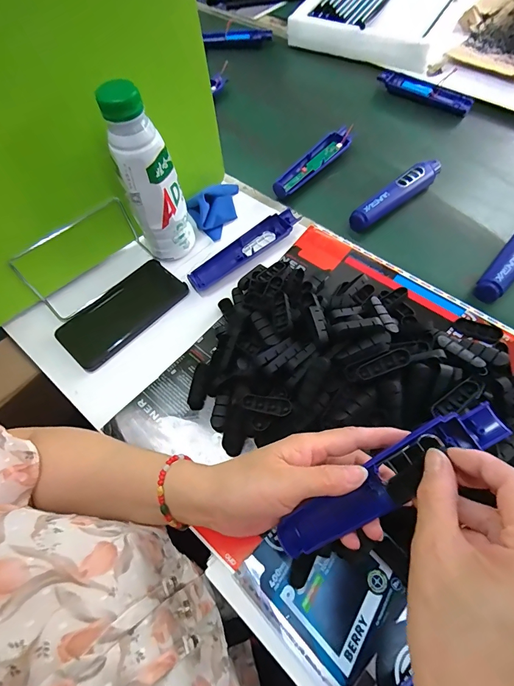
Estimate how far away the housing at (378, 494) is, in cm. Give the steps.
Edges: (283, 551), (494, 411)
True span ≈ 18.0 cm
Span in pixels = √((494 − 283)² + (551 − 411)²) = 253 px
Focal length ≈ 370 px
Distance from the camera = focal length × true span ÷ span in pixels = 370 × 18.0 ÷ 253 = 26.3 cm
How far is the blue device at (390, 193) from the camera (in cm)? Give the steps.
Edges: (349, 226), (440, 163)
True span ≈ 16.1 cm
Span in pixels = √((440 − 349)² + (226 − 163)²) = 111 px
Distance from the camera = focal length × true span ÷ span in pixels = 370 × 16.1 ÷ 111 = 53.7 cm
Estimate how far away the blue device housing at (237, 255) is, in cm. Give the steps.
Edges: (192, 287), (295, 213)
True span ≈ 16.6 cm
Span in pixels = √((295 − 192)² + (287 − 213)²) = 127 px
Distance from the camera = focal length × true span ÷ span in pixels = 370 × 16.6 ÷ 127 = 48.4 cm
